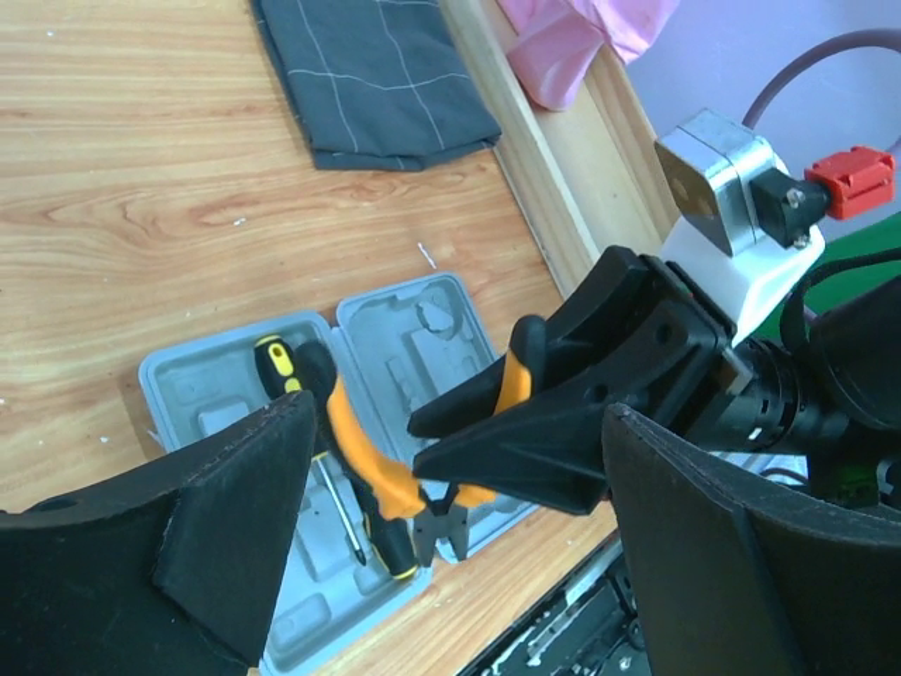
- Sweeping a vertical line from the image's left edge toward its right, would it reach the pliers near [439, 520] before the yellow-and-black screwdriver near [273, 355]?
- No
- From the camera's view, a person staring at the pliers near [439, 520] hears 'look at the yellow-and-black screwdriver near [273, 355]'. Which way do they turn, right or left?
- Left
